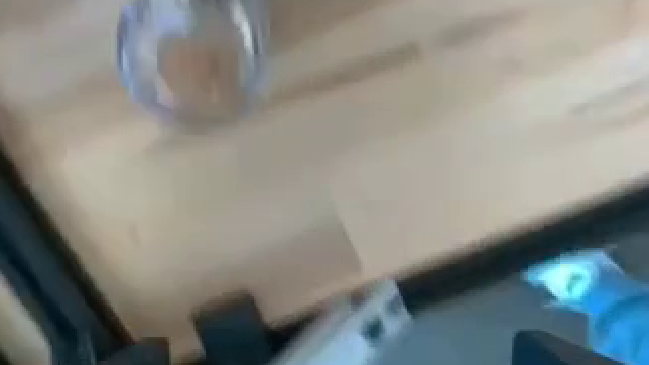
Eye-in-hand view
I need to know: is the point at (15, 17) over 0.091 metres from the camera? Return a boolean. True
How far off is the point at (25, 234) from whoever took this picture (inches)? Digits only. 9.2
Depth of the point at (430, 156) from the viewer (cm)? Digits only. 24.0
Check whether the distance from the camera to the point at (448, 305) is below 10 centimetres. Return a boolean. False
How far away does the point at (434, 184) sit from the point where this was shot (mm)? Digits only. 244
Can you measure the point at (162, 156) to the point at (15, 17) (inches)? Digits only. 2.6
